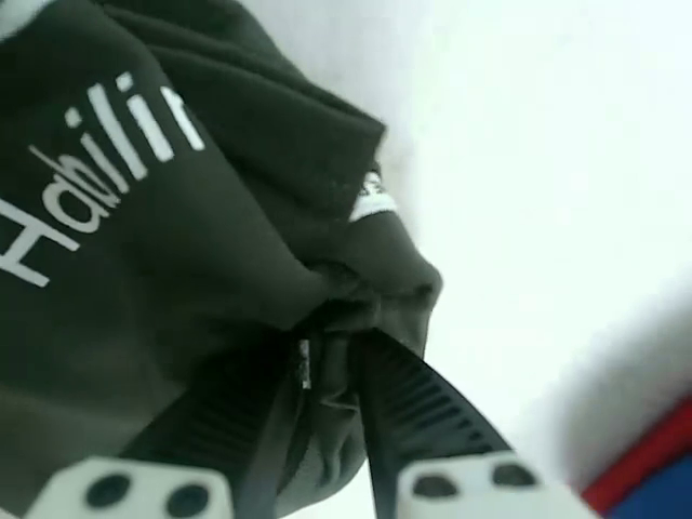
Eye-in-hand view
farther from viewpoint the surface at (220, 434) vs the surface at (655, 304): the surface at (655, 304)
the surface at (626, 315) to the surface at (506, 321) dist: 31 millimetres
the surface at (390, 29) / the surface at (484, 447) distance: 83 millimetres
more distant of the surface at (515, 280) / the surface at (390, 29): the surface at (515, 280)
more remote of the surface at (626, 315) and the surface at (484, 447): the surface at (626, 315)
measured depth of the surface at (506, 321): 134 millimetres
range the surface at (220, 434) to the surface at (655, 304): 113 millimetres
